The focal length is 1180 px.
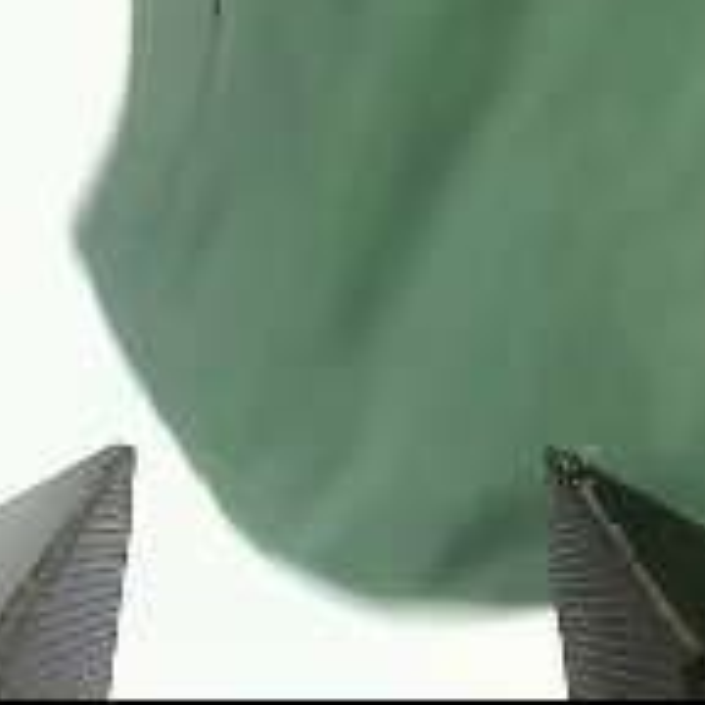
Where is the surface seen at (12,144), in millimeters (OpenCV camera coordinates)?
(-87, -54, 301)

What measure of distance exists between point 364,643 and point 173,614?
3.05 inches

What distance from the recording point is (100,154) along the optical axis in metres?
0.31

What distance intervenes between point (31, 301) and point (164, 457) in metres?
0.07

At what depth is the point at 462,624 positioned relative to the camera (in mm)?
446

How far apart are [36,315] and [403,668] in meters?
0.21

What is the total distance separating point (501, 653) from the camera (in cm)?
46.5

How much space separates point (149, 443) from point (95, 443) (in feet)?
0.05

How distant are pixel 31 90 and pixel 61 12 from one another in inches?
0.83

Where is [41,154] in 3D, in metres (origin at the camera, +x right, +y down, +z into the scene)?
(-0.081, -0.052, 0.304)

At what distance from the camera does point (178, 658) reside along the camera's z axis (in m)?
0.40

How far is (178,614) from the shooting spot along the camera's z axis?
1.296 ft

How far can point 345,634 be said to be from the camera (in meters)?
0.43

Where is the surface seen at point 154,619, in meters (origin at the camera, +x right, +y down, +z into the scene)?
(-0.065, 0.088, 0.392)

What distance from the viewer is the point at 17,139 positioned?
11.84 inches

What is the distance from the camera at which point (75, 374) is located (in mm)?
337

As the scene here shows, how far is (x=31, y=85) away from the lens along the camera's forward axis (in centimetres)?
29.6
